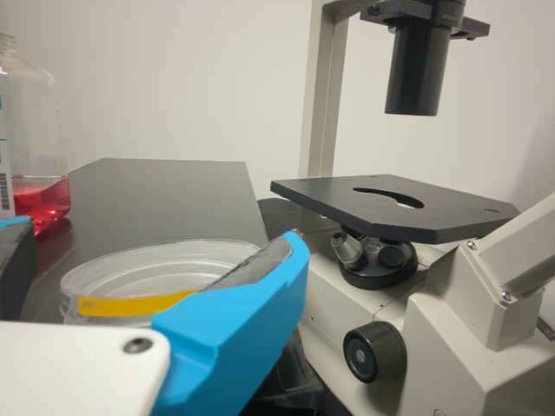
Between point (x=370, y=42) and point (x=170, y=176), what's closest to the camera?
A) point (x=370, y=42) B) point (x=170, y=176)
B
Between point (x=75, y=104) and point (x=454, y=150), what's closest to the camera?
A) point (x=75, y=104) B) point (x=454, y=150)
B
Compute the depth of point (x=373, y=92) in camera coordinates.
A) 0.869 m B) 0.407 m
A
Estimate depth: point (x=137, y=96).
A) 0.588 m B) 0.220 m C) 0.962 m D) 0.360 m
C
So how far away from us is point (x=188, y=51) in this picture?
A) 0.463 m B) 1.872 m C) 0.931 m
C
